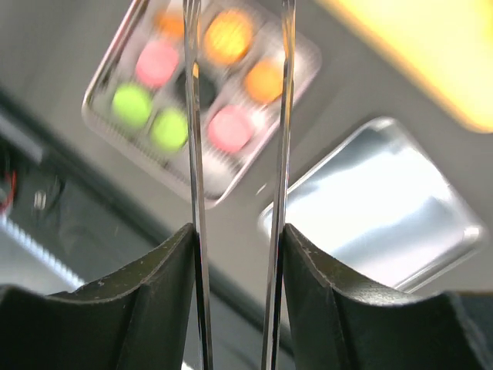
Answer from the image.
If the pink cookie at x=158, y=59 were knocked straight sideways toward the closer of the photo's left and right edges, which edge would it head for, right or left? Format: JSON
Answer:
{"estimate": "left"}
Which half of the frame is the better place to drop a tool that must not touch the pink cookie, left or right? Format: JSON
Answer:
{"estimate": "right"}
